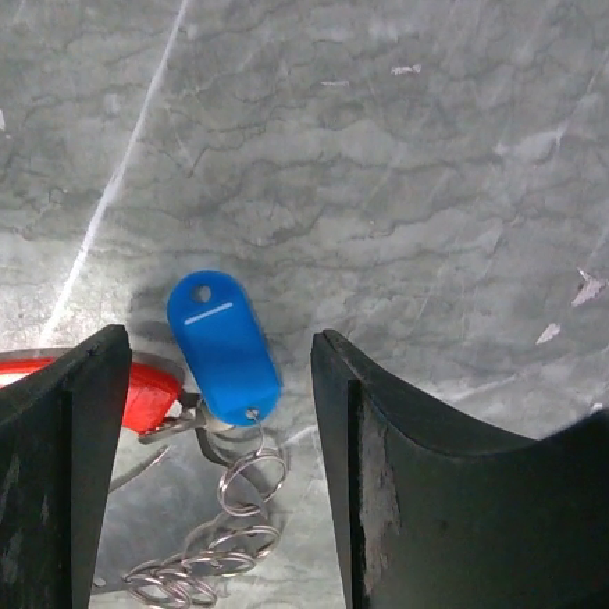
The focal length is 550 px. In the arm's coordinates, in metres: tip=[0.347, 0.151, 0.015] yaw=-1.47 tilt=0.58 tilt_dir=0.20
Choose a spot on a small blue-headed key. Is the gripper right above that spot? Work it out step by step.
Small blue-headed key: pixel (213, 323)
Spot straight below the gripper: (230, 331)
Offset right in the image ≈ -0.005 m
Offset up in the image ≈ 0.002 m
Image right, in the arm's axes = (cos(yaw), sin(yaw)) = (cos(-1.47), sin(-1.47)) = (0.101, -0.995)
Image up, in the arm's axes = (-sin(yaw), cos(yaw)) = (0.995, 0.101)
Move = offset right * image right + offset up * image up = -0.005 * (0.101, -0.995) + 0.002 * (0.995, 0.101) = (0.001, 0.005) m
Goal = tip + move = (0.347, 0.151) + (0.001, 0.005) = (0.348, 0.156) m
Distance to move = sqrt(0.001^2 + 0.005^2) = 0.005 m
Lined up (within 0.02 m)? 0.005 < 0.02, so yes
